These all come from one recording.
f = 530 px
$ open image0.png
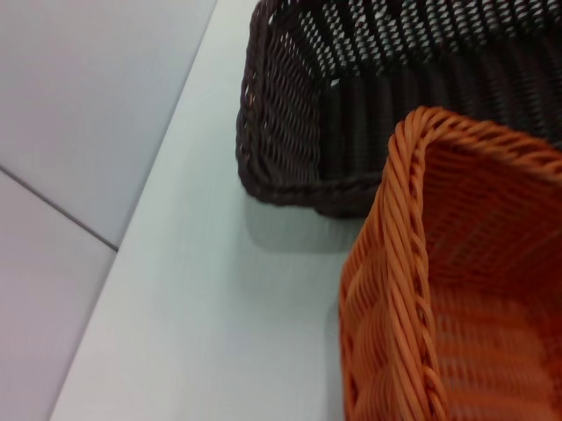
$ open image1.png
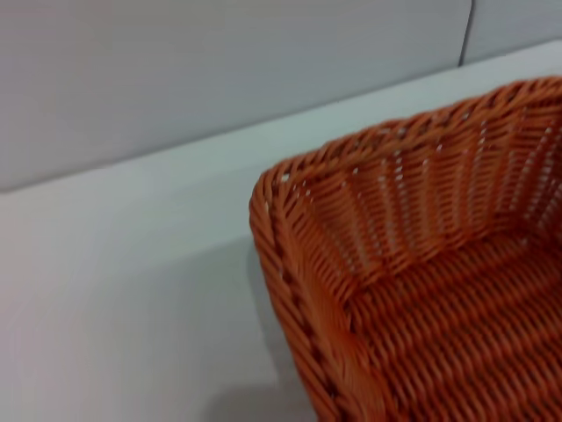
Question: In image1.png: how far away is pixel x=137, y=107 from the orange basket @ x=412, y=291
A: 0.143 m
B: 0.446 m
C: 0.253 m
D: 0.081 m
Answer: C

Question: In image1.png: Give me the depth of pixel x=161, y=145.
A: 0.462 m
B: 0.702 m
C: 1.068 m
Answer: A

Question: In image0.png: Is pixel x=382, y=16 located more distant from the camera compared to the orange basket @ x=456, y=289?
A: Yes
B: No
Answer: A

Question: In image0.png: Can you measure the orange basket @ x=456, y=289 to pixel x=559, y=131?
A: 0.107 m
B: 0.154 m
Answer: B

